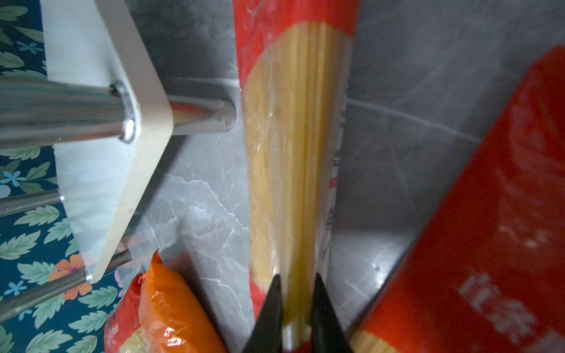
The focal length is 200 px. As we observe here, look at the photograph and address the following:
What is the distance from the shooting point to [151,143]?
0.110 metres

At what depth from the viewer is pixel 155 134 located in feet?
0.349

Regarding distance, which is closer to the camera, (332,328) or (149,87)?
(332,328)

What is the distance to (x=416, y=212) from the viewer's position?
3.69 inches

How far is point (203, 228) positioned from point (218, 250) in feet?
0.097

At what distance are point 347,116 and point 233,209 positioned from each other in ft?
0.413

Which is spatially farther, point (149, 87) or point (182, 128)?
point (182, 128)

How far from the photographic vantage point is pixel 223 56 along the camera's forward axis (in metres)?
0.150

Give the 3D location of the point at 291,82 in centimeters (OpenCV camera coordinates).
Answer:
(-0.2, -3.0, 7.1)

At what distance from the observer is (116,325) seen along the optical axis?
0.342 m

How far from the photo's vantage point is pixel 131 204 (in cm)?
16.7

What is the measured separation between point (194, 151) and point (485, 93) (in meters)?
0.213

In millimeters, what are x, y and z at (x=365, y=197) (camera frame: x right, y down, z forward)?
(37, 14, 107)

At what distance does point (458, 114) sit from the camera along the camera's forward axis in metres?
0.079

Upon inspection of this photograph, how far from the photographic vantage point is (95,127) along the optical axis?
3.72 inches

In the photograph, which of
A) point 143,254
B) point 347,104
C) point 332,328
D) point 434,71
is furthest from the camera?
point 143,254

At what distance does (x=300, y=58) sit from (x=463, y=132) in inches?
2.74

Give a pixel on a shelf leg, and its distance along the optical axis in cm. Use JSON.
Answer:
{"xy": [199, 115], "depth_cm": 13.1}
